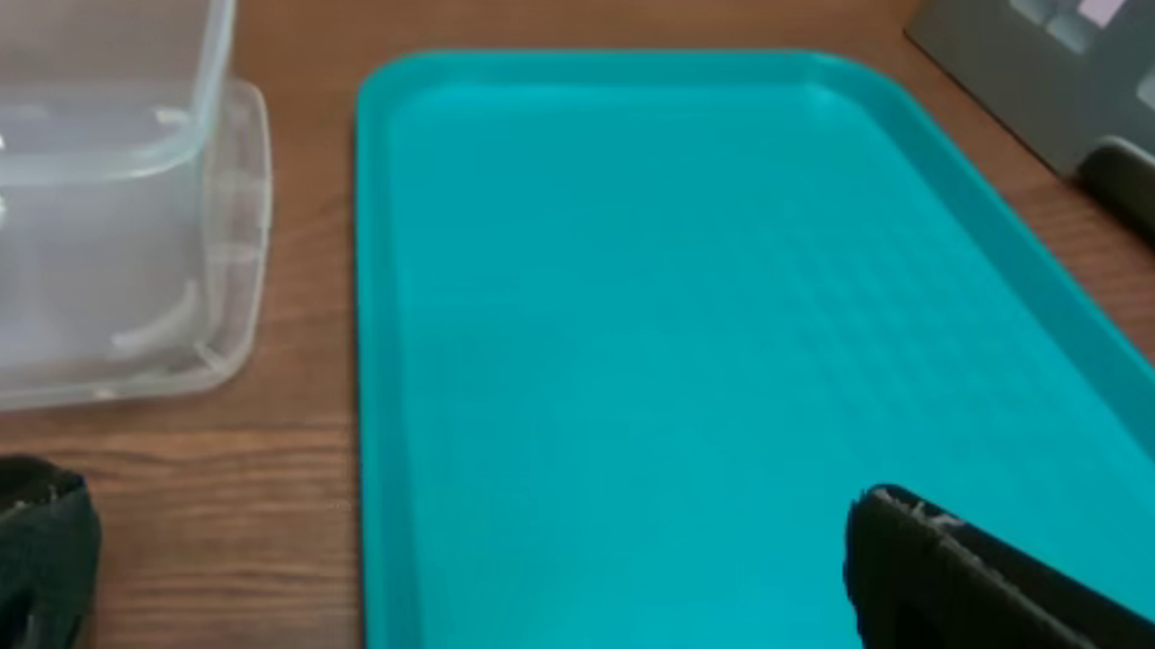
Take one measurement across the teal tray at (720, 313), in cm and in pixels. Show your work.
True size ≈ 30.7 cm
Opposite edges: (361, 363), (1146, 363)
Apparent size = 1146 - 361 = 785 px
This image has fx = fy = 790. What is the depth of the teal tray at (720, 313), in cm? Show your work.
Distance = focal length · true size / apparent size = 790 · 30.7 / 785 = 30.9 cm
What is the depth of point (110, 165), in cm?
21.5
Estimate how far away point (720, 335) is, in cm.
32.0
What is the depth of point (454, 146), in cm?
39.6
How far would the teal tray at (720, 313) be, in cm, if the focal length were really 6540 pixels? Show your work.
Distance = focal length · true size / apparent size = 6540 · 30.7 / 785 = 255.8 cm
